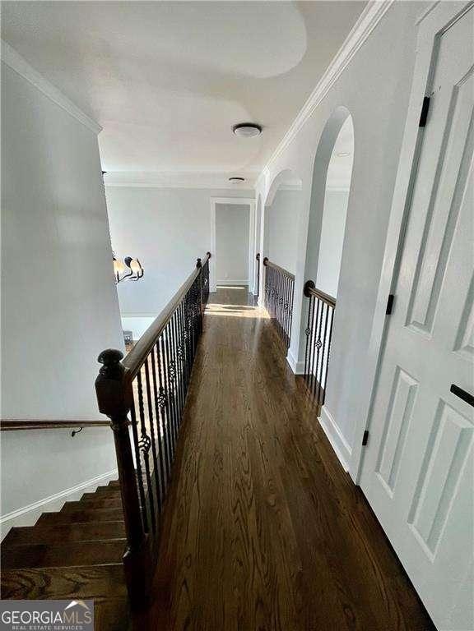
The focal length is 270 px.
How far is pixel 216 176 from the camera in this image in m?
5.87

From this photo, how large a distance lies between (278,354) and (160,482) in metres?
2.10

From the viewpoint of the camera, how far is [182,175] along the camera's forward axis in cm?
588

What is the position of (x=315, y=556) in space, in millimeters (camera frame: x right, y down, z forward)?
(350, 1074, 1182)

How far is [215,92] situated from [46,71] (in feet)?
4.11

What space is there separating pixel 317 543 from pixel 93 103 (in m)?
3.68

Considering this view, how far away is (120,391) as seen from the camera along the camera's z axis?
0.77 m

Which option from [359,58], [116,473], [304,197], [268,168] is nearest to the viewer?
[359,58]

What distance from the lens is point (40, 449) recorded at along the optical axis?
2.02 m

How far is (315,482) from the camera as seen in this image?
1.54 m

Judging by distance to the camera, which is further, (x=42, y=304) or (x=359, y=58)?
(x=42, y=304)

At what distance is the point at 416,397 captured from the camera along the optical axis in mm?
1070

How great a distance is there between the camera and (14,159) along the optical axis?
181 cm

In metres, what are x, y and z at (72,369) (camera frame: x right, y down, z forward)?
(-1.52, 0.50, 2.45)

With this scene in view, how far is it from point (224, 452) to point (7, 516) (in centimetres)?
145

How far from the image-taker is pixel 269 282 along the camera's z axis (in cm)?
488

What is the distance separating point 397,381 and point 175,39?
2.23m

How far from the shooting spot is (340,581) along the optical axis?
110 cm

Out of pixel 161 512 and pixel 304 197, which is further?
pixel 304 197

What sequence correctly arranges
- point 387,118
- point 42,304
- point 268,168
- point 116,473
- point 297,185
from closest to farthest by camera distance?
point 387,118
point 42,304
point 116,473
point 268,168
point 297,185

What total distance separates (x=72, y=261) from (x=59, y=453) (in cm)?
170

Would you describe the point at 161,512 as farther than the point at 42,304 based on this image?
No

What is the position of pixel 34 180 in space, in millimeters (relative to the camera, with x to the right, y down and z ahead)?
(-1532, -1022, 2006)
